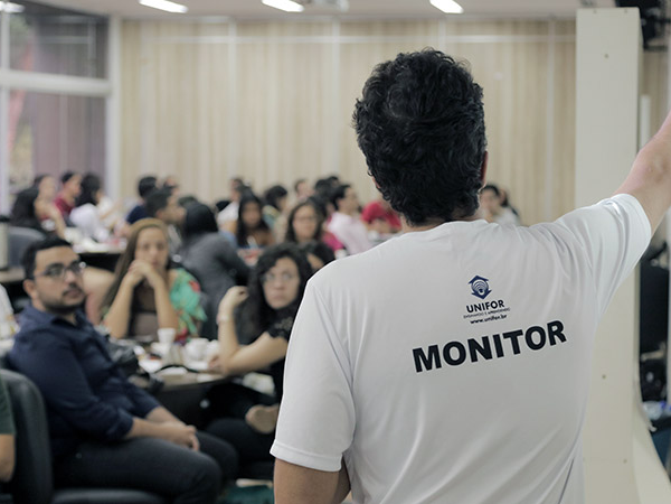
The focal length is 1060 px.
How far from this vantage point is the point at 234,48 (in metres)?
14.8

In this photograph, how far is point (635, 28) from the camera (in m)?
3.28

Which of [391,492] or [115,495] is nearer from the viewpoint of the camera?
[391,492]

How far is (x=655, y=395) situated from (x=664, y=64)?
8.30m

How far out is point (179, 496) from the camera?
13.6 feet

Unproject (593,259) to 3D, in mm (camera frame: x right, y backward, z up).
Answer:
(379, -1567, -11)

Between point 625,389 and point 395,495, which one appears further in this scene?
point 625,389

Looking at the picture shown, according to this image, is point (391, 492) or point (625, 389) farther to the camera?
point (625, 389)

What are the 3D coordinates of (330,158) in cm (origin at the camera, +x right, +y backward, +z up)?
(-7, -1464, 129)

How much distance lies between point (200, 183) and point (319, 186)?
2819 mm

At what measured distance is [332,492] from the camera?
59.4 inches

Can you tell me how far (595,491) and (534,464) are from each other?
2.24 meters

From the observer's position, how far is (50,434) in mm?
4115

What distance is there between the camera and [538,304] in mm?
1488

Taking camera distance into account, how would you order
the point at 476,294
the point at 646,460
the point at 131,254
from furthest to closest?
the point at 131,254
the point at 646,460
the point at 476,294

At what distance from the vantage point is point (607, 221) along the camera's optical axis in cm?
162

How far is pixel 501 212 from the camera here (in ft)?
41.2

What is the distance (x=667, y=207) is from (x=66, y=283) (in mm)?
3045

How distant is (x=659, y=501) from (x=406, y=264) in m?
2.71

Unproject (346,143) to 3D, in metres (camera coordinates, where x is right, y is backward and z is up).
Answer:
(0.15, -14.56, 1.48)

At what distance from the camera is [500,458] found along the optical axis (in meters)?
1.49

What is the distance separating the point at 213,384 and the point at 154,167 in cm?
1052

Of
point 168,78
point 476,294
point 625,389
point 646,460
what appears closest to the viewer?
point 476,294
